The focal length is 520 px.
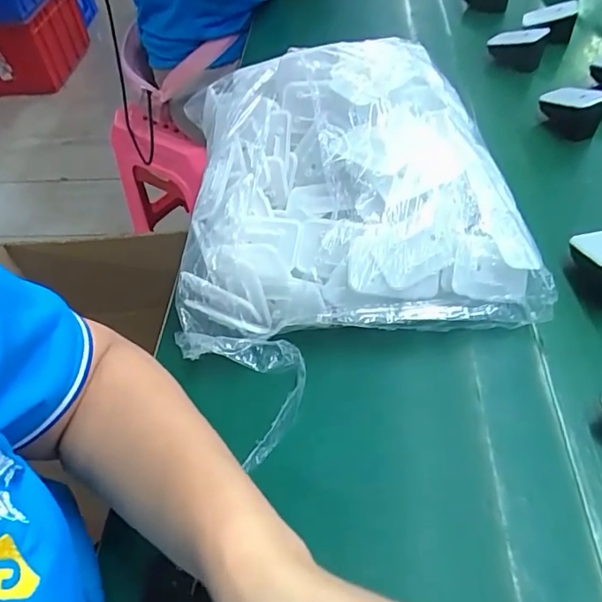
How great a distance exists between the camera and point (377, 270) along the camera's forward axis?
1.237ft

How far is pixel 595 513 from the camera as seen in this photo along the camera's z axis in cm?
31.9

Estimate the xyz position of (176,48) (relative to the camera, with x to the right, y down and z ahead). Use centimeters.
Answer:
(-20.9, -42.5, 88.5)

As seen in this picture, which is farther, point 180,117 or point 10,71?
point 10,71

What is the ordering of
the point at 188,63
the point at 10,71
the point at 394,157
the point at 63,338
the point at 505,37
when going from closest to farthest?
the point at 63,338 < the point at 394,157 < the point at 505,37 < the point at 188,63 < the point at 10,71

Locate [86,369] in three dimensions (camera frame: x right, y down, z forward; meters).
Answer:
(-0.116, 0.037, 0.281)

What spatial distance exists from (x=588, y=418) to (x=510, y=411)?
0.059 m

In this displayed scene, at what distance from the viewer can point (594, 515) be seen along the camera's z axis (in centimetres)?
31.7

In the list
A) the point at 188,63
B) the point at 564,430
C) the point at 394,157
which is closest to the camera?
the point at 564,430

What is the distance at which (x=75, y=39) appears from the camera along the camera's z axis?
2.292m

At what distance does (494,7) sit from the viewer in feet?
2.767

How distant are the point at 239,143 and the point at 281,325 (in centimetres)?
17.3

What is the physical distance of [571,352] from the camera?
1.309 feet

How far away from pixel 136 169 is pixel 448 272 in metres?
0.888

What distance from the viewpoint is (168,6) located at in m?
0.847

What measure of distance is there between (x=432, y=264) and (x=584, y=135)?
341 mm

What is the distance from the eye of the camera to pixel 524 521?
30.6 cm

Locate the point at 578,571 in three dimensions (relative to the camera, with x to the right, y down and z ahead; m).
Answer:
(0.154, 0.151, 0.285)

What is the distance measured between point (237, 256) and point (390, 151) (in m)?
0.142

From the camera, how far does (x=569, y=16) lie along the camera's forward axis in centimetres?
71.3

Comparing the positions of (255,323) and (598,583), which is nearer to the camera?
(598,583)

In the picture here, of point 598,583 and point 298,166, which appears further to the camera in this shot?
point 298,166

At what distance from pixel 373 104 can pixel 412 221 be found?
10.5 cm
